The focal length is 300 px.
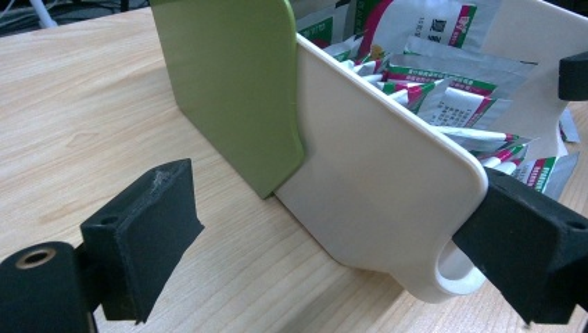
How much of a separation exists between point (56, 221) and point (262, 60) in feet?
0.521

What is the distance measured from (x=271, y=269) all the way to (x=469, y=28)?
17.9 cm

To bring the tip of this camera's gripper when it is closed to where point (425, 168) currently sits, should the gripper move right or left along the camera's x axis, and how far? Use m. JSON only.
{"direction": "right", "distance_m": 0.025}

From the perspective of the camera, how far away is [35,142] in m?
0.214

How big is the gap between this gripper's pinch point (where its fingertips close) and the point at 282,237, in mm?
77

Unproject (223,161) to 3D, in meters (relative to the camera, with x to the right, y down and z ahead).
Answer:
(-0.050, -0.004, 0.215)

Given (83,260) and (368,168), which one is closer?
(83,260)

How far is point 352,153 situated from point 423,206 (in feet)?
0.089

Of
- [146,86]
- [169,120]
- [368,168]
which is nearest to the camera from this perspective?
[368,168]

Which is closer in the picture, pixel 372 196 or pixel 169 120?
pixel 372 196

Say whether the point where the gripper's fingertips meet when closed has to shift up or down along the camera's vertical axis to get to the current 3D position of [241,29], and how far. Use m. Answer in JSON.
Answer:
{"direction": "up", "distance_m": 0.063}

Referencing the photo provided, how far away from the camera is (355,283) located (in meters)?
0.166

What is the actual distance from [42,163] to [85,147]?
0.027m

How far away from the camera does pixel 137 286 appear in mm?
66

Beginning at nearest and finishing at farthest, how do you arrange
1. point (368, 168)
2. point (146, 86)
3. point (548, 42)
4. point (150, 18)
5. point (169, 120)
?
point (368, 168), point (548, 42), point (169, 120), point (146, 86), point (150, 18)

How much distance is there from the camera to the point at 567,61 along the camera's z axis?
138mm

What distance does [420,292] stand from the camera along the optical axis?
108mm

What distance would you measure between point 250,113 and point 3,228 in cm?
15.9

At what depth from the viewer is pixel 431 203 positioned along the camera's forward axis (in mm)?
83

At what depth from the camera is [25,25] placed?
144.6 centimetres

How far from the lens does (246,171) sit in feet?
0.638

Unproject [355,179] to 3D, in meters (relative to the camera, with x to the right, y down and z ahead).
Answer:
(0.021, 0.004, 0.105)

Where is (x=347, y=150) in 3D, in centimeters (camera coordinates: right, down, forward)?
(1.8, -0.5, 10.1)

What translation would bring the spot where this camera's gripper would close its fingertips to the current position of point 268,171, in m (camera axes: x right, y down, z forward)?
(-0.024, -0.005, 0.054)

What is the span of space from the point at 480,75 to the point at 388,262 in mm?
125

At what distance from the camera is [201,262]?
0.167m

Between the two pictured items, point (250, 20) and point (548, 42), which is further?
point (548, 42)
